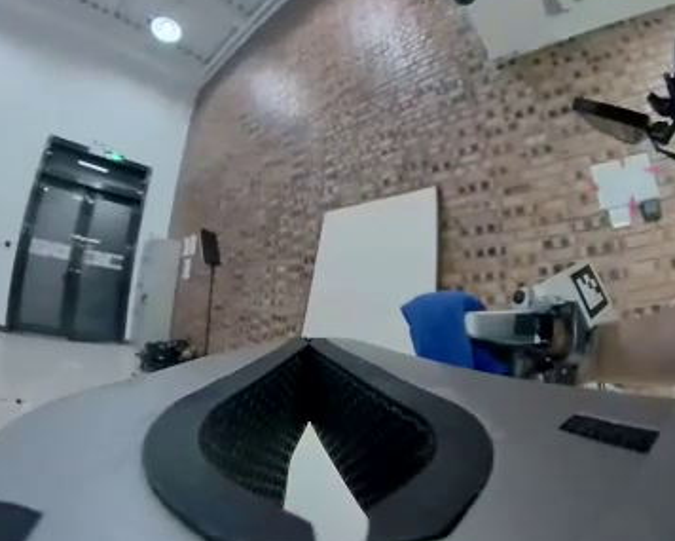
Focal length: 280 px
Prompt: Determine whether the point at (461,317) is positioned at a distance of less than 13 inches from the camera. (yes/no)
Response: yes

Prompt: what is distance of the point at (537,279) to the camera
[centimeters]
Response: 133.0

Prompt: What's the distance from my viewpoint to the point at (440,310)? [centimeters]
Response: 25.2

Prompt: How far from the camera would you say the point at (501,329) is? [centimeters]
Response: 23.4

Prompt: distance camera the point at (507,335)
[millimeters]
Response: 231

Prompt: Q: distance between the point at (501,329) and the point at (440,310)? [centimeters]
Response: 5.3

